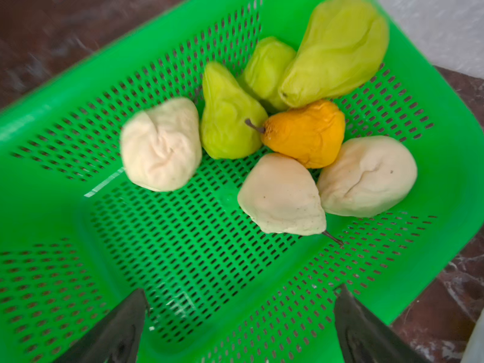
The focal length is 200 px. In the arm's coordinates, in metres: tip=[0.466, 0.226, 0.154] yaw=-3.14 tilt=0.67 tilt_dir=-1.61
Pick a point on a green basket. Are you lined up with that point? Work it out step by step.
Green basket: at (49, 204)
Where the gripper would land, going straight down: (234, 257)
Error right in the image ~ -0.179 m
Error up in the image ~ 0.048 m
Image right, in the arm's axes = (cos(yaw), sin(yaw)) = (cos(-3.14), sin(-3.14)) = (-1.000, -0.002)
Image up, in the arm's axes = (-sin(yaw), cos(yaw)) = (0.002, -1.000)
Move = error right * image right + error up * image up = -0.179 * (-1.000, -0.002) + 0.048 * (0.002, -1.000) = (0.179, -0.048) m
New position = tip + move = (0.466, 0.226) + (0.179, -0.048) = (0.645, 0.178) m
Distance to move = sqrt(0.179**2 + (-0.048)**2) = 0.185 m
Lined up (within 0.02 m)? 0.185 >= 0.02, so no
